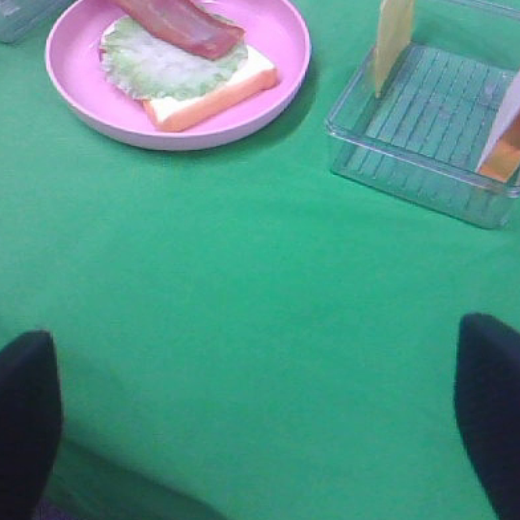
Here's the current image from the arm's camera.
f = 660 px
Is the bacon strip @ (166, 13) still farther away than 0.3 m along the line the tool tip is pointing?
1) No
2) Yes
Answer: 2
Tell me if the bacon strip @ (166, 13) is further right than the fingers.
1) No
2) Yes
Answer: 1
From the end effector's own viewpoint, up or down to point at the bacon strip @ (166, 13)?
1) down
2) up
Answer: 2
